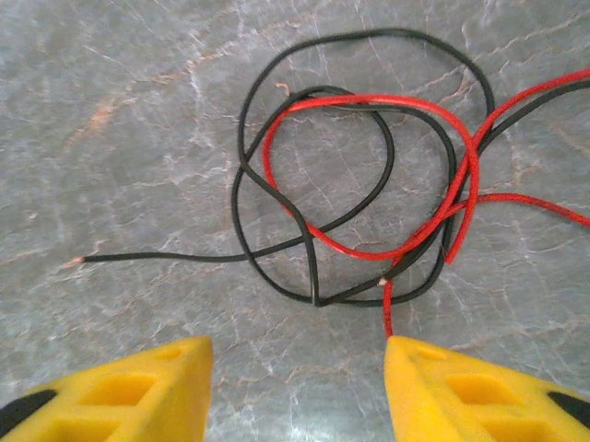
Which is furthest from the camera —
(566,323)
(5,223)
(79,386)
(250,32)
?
(5,223)

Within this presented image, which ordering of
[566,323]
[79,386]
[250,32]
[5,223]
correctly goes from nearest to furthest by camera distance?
[79,386] → [566,323] → [250,32] → [5,223]

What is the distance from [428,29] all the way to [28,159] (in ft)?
0.772

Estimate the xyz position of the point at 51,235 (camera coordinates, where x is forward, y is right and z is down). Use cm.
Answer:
(20.9, -14.5, 1.0)

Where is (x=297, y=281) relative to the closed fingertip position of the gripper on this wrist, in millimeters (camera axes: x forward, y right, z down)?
(84, -1, -4)

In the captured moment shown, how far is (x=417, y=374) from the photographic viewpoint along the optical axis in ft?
0.233

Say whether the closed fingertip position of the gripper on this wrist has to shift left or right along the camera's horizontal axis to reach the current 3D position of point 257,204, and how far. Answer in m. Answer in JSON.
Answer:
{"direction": "left", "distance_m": 0.021}

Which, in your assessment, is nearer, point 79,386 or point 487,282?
point 79,386

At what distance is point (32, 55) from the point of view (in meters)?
0.217

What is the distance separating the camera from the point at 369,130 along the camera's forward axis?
0.568 feet

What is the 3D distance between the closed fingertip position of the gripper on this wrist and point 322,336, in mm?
84

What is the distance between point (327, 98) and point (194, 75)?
0.253 ft

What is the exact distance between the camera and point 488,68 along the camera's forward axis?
16.3 centimetres

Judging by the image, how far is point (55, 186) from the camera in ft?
0.688

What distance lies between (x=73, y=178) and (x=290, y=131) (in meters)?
0.131

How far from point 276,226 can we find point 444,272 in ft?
0.270

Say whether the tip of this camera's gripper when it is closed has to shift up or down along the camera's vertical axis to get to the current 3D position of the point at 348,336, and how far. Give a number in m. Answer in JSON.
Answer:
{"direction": "down", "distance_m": 0.021}

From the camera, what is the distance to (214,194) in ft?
0.618

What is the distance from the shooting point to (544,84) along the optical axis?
0.515 feet

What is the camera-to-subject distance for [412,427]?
0.074 metres

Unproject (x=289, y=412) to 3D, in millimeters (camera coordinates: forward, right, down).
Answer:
(175, -5, 95)

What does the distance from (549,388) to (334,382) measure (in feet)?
0.393

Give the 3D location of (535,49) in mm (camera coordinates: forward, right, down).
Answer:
(159, 106, -75)

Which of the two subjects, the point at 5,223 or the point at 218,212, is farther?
the point at 5,223

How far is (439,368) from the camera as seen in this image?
7.2 cm

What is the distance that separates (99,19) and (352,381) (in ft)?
0.798

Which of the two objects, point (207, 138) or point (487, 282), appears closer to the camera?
point (487, 282)
